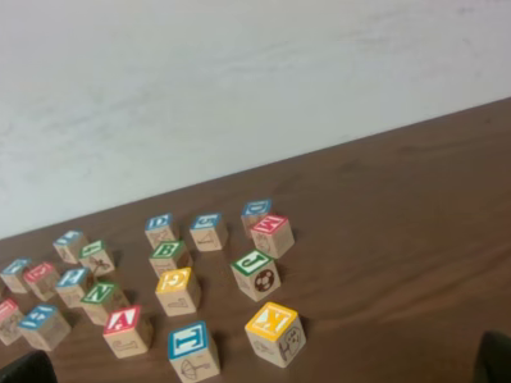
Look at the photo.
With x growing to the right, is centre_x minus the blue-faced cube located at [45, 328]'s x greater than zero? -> yes
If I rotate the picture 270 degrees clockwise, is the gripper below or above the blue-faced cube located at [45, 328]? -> above
